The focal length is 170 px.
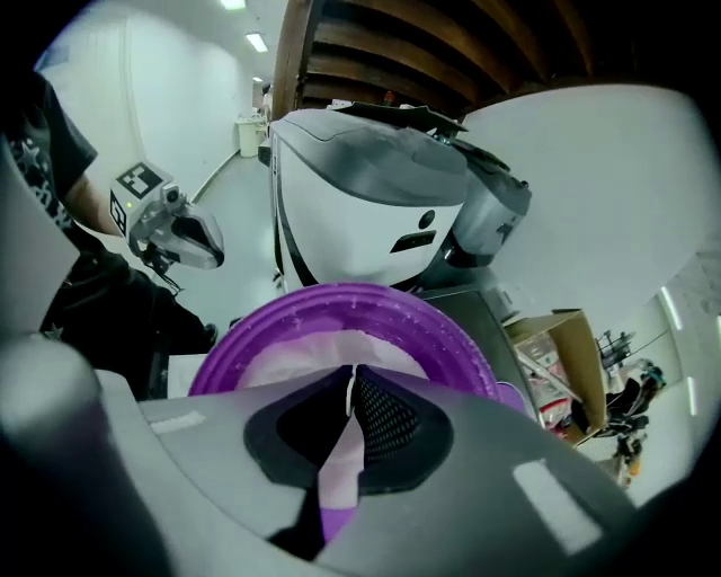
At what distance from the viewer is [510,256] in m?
0.87

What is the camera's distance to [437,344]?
4.37 inches

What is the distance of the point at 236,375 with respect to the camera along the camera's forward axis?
0.314 ft

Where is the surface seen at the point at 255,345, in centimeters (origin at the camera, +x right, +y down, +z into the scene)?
(-5.9, 3.5, 8.5)

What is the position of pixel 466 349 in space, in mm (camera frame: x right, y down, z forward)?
(70, 42, 94)

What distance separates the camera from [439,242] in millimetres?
535

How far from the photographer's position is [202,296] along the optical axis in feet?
3.48

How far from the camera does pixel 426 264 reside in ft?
1.96

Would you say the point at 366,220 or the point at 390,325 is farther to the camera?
the point at 366,220

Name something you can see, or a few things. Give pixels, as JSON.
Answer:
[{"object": "thin white scoop handle", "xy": [352, 383]}, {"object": "pale detergent powder", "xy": [299, 352]}]

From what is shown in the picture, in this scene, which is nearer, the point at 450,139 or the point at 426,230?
the point at 450,139

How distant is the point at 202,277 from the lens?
1.14 metres

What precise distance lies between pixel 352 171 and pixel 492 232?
0.83 meters

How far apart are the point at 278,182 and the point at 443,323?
0.49m

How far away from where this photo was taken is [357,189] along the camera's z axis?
0.866 feet

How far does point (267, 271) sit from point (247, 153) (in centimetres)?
306.6

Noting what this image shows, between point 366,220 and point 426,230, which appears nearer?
point 366,220

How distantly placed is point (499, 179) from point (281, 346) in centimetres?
90.3
